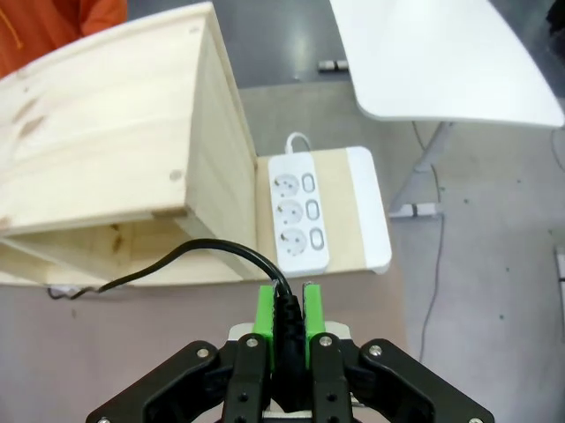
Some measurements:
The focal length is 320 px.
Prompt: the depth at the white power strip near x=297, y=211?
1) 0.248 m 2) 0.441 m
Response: 2) 0.441 m

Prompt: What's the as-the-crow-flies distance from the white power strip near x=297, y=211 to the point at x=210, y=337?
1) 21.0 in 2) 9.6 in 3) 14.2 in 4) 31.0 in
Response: 2) 9.6 in

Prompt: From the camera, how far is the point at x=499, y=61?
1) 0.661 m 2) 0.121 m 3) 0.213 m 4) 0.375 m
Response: 1) 0.661 m

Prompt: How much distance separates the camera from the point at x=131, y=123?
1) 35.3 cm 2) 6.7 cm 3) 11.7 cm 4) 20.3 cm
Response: 4) 20.3 cm

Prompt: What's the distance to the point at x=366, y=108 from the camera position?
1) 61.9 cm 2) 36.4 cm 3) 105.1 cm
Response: 1) 61.9 cm

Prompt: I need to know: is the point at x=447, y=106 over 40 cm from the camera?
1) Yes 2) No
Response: 1) Yes

